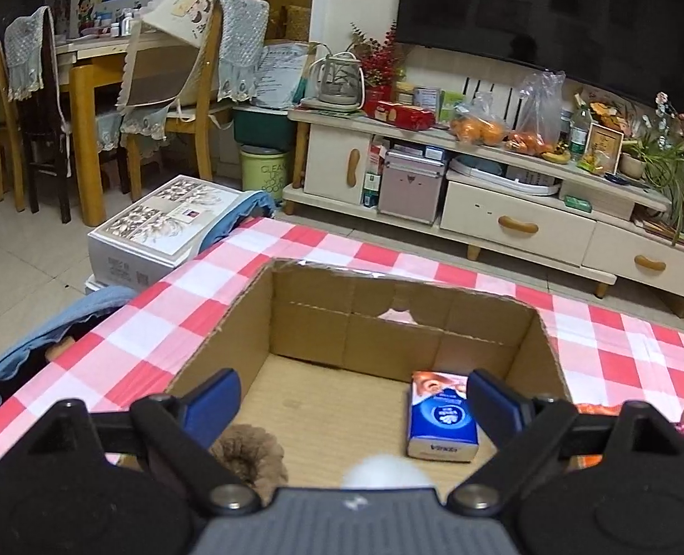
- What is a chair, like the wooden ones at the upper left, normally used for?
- It is used for sitting on.
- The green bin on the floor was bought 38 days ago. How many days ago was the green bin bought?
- It was bought 38 days ago.
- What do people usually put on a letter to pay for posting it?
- A postage stamp
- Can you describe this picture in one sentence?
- A gripper is held over an open cardboard box with a few small items in it, on a checked cloth in a lived-in room with a long low cabinet along the wall.
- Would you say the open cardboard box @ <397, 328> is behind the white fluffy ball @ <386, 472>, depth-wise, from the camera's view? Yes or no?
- yes
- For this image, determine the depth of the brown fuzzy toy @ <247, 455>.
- 21.4 centimeters
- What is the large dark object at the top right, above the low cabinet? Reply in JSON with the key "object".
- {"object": "television"}
